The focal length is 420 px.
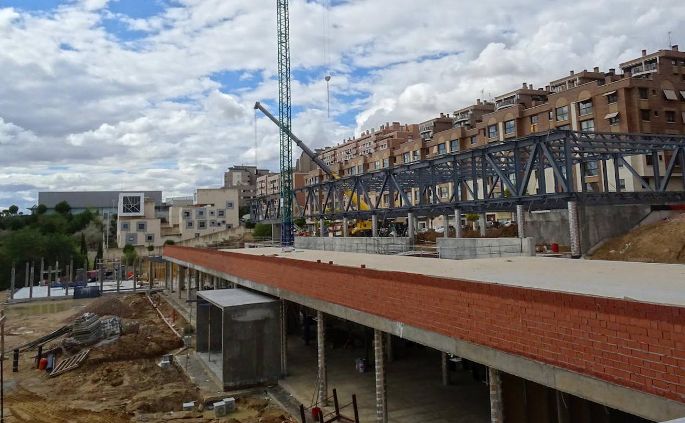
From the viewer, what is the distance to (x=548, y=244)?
114ft

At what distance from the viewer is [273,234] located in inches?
2751

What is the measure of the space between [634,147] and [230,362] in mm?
35344

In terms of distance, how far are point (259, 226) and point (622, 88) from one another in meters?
54.9

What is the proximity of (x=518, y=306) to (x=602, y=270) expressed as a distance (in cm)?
649

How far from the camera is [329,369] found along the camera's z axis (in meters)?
18.5

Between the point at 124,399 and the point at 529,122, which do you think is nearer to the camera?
the point at 124,399

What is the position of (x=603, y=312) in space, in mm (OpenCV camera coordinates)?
(3553, 1371, 5781)

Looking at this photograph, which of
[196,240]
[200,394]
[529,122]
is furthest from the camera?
[196,240]

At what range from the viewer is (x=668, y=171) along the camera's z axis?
113ft

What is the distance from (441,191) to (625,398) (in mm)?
68623

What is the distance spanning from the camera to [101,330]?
2708 cm

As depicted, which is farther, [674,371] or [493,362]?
[493,362]

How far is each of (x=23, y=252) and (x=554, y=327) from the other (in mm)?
71652

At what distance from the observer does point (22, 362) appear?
23969 millimetres

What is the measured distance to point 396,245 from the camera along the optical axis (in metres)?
27.1

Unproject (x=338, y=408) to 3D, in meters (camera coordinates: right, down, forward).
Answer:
(-0.13, 6.20, 13.38)

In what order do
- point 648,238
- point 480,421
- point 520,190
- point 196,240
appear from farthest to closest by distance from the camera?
point 196,240 > point 520,190 > point 648,238 > point 480,421

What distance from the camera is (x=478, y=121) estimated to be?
7544 cm

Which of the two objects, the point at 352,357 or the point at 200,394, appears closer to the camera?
the point at 200,394

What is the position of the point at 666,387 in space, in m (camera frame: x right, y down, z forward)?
(3.91, 2.11, 5.12)

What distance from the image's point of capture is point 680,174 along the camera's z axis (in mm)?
45562

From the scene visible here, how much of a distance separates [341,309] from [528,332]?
6.42 metres
